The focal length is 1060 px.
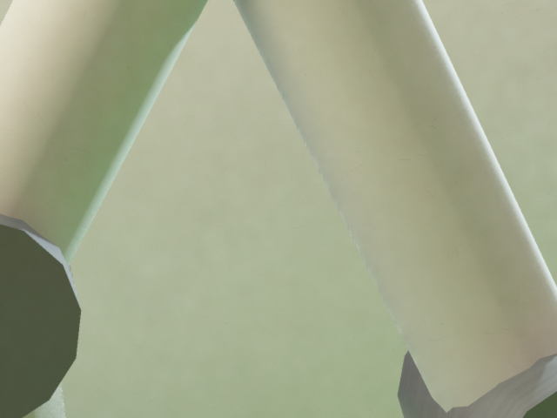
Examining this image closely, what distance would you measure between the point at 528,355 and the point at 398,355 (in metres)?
0.366

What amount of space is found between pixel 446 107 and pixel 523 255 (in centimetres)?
5.9

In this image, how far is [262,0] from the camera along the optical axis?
1.143 ft

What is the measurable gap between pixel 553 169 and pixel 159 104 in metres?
0.279

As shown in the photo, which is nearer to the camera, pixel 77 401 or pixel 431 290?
pixel 431 290

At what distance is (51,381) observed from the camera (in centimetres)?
35.2

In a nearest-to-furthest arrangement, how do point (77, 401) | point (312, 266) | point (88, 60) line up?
point (88, 60) < point (312, 266) < point (77, 401)

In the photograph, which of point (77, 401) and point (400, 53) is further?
point (77, 401)

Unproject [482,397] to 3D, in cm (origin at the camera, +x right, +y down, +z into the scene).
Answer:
(7.0, 6.5, 36.7)

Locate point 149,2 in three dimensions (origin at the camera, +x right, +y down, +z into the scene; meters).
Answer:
(-0.041, -0.066, 0.341)

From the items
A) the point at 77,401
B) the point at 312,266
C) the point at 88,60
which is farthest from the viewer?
the point at 77,401

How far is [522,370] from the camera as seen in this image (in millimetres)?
363

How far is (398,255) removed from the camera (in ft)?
1.185

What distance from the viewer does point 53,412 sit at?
38.4cm

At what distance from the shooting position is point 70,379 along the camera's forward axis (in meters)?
0.870

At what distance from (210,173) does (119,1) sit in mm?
416

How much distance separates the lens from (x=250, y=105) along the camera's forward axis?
2.366 ft

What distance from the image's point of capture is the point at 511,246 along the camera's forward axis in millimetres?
362

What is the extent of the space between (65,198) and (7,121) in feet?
0.104

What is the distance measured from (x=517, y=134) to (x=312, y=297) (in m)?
0.189

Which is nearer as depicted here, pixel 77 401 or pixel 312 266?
pixel 312 266

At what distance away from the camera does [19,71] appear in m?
0.342

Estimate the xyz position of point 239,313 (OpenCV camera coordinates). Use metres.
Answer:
(-0.028, 0.076, 0.775)
